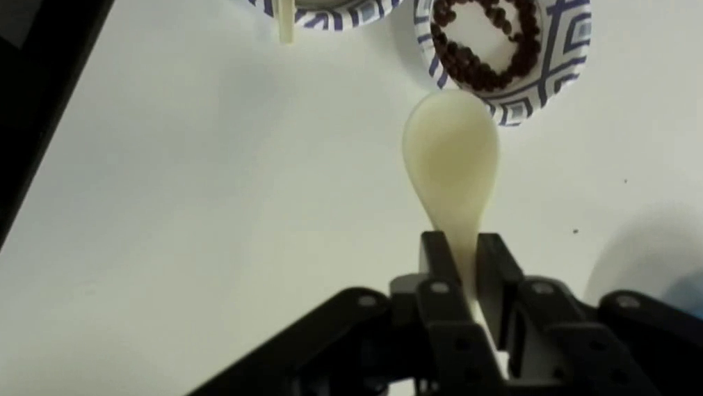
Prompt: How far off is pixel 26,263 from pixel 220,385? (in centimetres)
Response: 29 centimeters

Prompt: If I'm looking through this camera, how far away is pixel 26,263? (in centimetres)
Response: 32 centimeters

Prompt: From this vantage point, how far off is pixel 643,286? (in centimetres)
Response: 48 centimeters

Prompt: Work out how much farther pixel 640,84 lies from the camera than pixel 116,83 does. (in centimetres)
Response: 13 centimeters

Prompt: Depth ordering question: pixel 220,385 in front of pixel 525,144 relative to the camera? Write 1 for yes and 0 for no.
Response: 1

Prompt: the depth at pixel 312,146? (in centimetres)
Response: 37 centimeters

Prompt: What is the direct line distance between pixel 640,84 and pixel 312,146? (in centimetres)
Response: 31 centimeters

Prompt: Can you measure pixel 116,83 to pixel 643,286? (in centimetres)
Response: 48 centimeters

